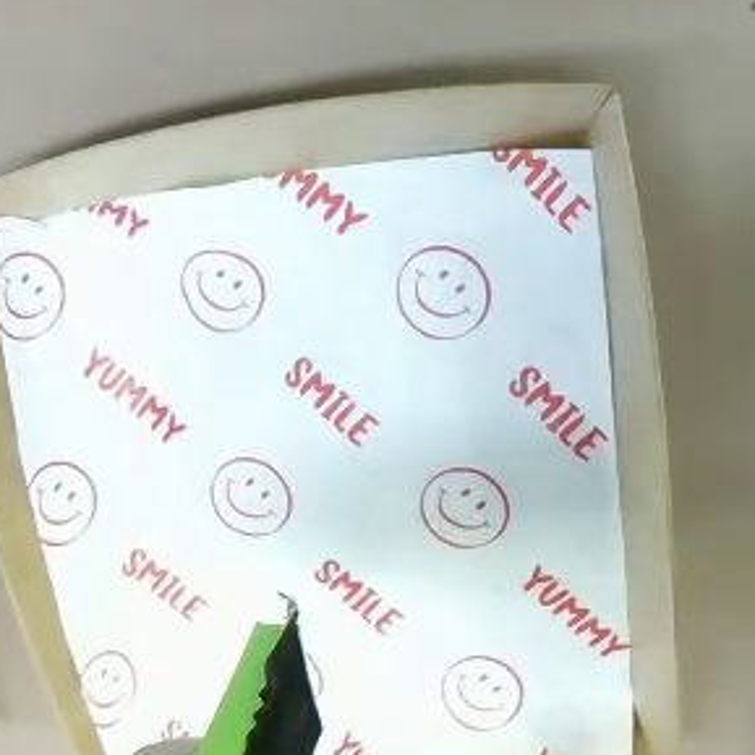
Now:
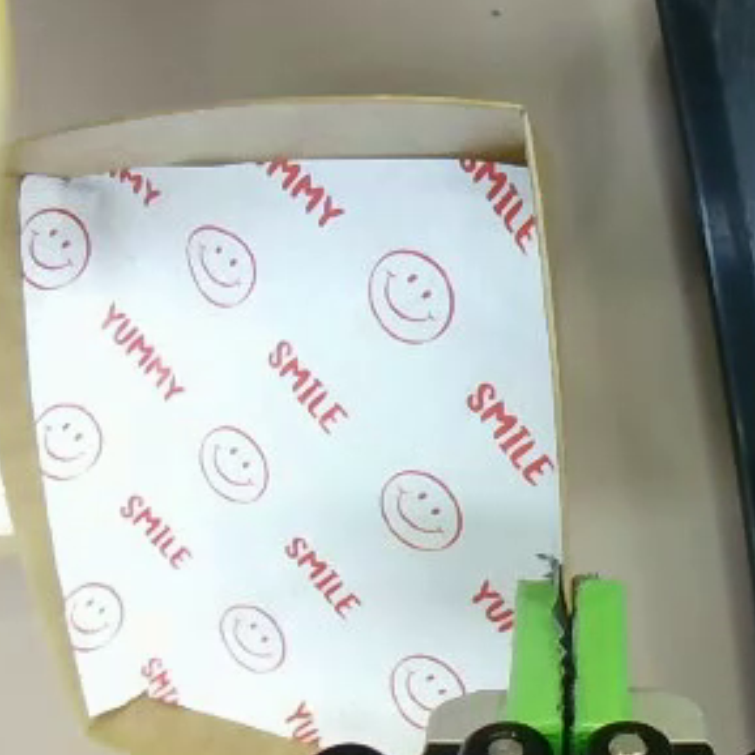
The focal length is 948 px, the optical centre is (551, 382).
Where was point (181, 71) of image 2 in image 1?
[150, 59]
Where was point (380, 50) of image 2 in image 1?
[531, 50]
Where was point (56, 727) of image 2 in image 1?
out of view
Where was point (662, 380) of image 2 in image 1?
out of view
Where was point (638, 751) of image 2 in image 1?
on the gripper
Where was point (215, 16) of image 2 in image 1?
out of view
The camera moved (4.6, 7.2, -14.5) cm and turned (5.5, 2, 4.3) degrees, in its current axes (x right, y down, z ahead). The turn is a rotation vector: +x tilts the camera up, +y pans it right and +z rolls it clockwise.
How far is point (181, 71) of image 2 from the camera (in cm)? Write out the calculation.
Same point in image 1: (150, 59)
Lens distortion: too large to triangulate
Depth ≈ 31.3 cm
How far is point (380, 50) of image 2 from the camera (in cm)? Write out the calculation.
Same point in image 1: (531, 50)
Lens distortion: too large to triangulate
Depth ≈ 30.9 cm
